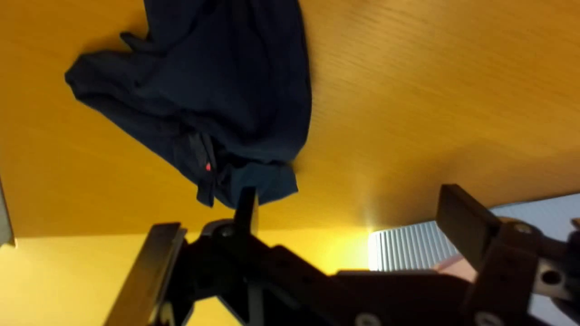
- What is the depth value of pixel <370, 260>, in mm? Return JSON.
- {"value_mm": 438}
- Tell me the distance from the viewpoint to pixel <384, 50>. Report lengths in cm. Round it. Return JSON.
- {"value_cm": 32}
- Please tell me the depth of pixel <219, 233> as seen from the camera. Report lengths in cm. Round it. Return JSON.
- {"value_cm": 12}
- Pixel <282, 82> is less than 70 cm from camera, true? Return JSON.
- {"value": true}
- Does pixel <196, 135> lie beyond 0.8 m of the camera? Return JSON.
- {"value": false}
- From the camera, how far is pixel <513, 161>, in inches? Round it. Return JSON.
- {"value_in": 15}
